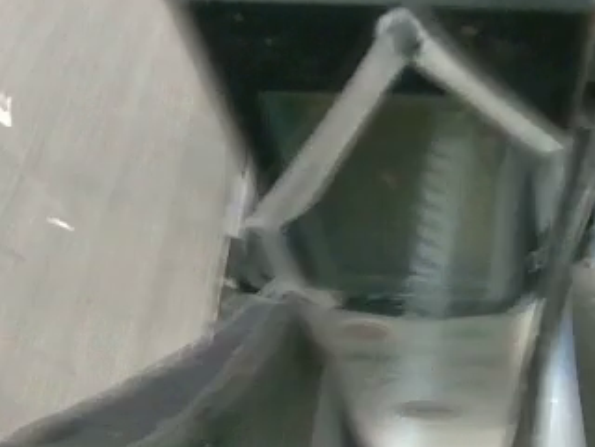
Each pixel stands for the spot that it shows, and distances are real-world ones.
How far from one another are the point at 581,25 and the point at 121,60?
592mm

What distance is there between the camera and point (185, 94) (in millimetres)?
632

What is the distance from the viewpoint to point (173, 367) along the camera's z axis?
0.327 feet

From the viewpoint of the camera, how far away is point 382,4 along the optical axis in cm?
6.0

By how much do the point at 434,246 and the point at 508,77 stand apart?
27 millimetres

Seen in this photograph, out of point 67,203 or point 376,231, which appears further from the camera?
point 67,203

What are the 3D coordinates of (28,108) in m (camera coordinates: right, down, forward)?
(-0.165, -0.074, 0.551)

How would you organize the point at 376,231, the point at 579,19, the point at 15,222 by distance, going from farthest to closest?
1. the point at 15,222
2. the point at 376,231
3. the point at 579,19

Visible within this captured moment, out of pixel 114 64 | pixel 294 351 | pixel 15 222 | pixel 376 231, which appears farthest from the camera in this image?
pixel 114 64

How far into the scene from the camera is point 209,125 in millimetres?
624

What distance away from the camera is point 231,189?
59.2cm

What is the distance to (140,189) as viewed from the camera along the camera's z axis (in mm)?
553

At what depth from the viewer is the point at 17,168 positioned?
0.52 metres

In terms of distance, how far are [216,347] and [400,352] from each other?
0.03 metres

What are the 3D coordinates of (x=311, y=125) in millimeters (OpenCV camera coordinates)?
(1, -9, 72)

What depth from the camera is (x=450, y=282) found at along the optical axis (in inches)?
3.67

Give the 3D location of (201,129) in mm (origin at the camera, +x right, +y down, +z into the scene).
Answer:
(-67, -70, 617)

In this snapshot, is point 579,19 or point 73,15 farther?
point 73,15

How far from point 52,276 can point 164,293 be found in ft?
0.20

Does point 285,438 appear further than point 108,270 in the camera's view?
No

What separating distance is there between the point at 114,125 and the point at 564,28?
1.774ft

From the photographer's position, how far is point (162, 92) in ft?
2.04

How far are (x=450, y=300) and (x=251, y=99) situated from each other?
4.0 centimetres
